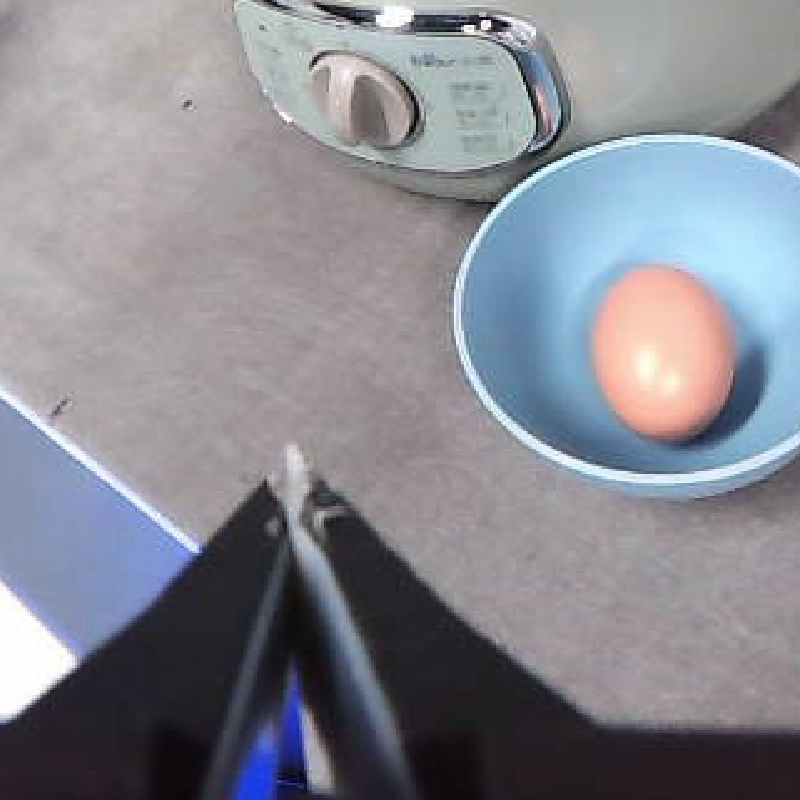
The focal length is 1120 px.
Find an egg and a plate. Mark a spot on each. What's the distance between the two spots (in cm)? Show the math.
Egg: pixel (664, 347), depth ≈ 34.3 cm
Plate: pixel (527, 352), depth ≈ 37.1 cm
Offset across the image ≈ 3.6 cm
Depth offset = 37.1 − 34.3 = 2.8 cm
Distance = √(offset across the image² + depth offset²) = √(3.6² + 2.8²) = 4.6 cm
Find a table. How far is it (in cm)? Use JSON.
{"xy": [56, 170], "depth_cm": 52.0}
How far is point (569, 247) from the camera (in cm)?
38.1
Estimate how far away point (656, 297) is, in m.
0.353
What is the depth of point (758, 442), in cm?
33.9
